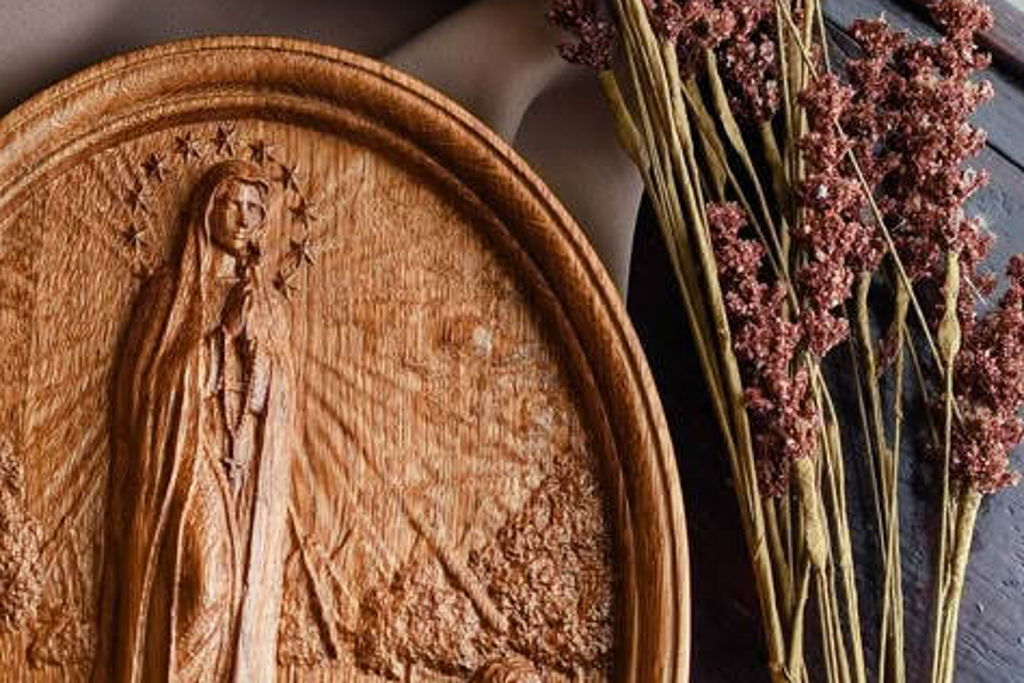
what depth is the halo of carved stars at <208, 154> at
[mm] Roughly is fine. 701 mm
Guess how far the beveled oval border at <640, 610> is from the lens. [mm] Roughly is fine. 670 mm
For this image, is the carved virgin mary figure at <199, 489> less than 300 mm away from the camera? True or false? false
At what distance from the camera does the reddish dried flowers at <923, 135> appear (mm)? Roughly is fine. 689 mm
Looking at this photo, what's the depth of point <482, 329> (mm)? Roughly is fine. 692 mm
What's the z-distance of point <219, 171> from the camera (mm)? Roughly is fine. 699 mm
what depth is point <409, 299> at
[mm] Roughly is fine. 695 mm
